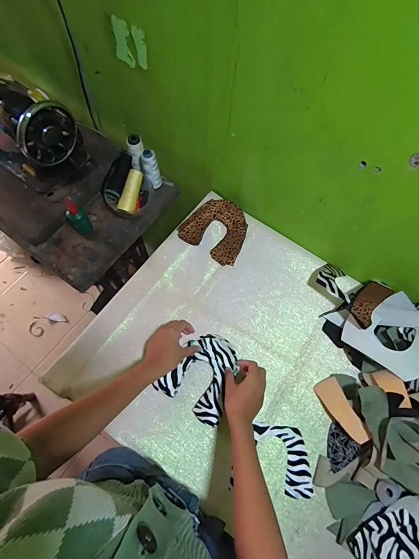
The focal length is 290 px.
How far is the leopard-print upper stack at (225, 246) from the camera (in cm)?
76.0
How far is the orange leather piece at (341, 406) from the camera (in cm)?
59.4
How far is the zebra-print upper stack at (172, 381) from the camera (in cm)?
62.5
